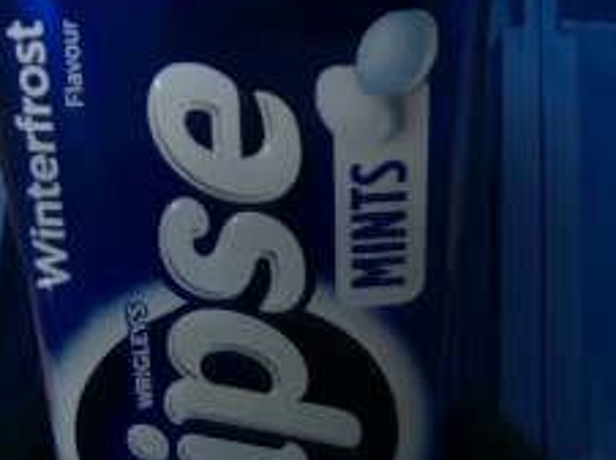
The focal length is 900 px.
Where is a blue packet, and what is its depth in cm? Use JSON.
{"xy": [230, 47], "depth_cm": 6.6}
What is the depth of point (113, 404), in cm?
7.2
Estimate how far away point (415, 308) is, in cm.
7.1
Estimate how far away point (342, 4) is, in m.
0.07
